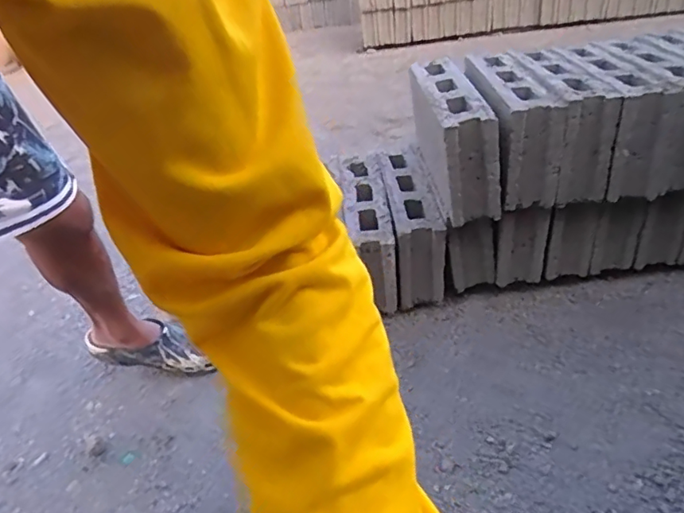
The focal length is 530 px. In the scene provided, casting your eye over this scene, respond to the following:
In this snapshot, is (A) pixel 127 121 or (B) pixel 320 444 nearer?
(A) pixel 127 121

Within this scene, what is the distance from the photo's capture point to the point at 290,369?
21.6 centimetres

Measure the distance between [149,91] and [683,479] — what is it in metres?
0.910

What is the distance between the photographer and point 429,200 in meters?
1.121

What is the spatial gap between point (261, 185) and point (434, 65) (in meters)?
1.070

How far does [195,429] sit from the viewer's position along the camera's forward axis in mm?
984

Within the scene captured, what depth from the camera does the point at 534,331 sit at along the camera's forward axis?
107.6 cm

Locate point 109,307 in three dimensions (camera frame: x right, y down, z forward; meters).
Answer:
(-0.407, 0.089, 0.953)

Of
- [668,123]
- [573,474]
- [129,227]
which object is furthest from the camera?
[668,123]

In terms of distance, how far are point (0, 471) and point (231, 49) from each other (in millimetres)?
1075

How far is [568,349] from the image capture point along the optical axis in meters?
1.024

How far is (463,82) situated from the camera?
3.381ft

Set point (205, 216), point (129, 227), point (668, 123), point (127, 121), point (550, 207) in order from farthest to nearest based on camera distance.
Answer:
point (550, 207)
point (668, 123)
point (129, 227)
point (205, 216)
point (127, 121)

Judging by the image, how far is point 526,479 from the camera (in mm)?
806

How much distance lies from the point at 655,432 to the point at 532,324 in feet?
1.042

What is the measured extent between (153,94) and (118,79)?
0.037 feet

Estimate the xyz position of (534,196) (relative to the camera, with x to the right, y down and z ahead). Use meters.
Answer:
(0.371, -0.116, 0.991)

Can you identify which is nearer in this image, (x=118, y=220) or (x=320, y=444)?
(x=320, y=444)

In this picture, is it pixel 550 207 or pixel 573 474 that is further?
pixel 550 207

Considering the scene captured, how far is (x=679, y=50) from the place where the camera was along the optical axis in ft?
3.377

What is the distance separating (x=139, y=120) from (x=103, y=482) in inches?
36.07

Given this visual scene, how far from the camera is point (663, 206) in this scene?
1011mm

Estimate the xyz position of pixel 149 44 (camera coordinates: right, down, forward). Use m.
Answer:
(-0.059, -0.066, 0.167)
